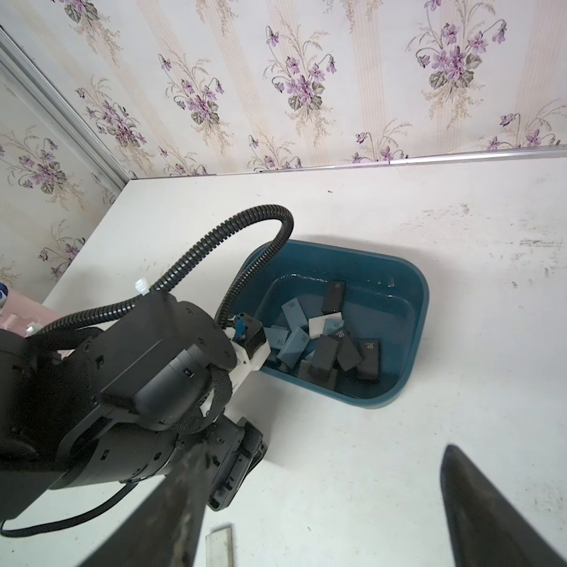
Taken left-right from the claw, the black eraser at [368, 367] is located 5 centimetres right.
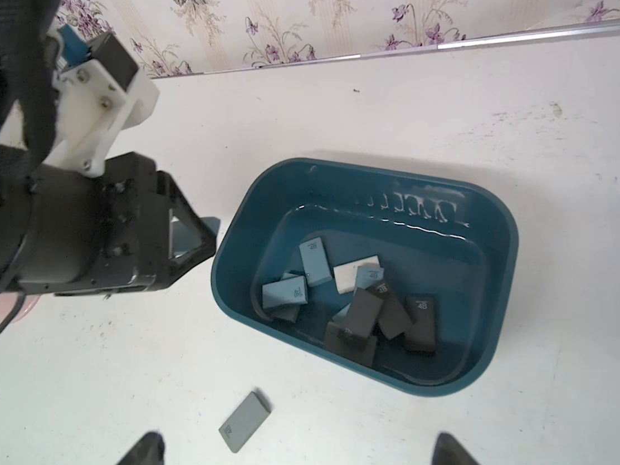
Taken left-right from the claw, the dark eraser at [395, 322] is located 9 centimetres right.
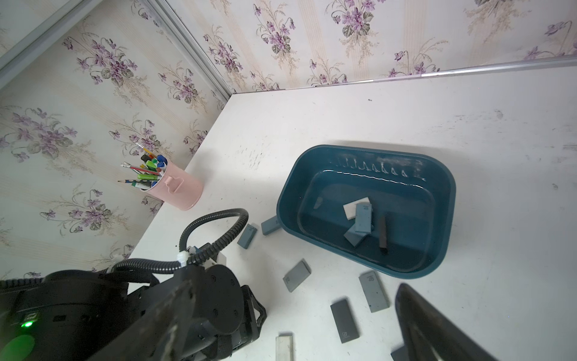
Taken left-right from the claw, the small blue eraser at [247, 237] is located 9 centimetres left.
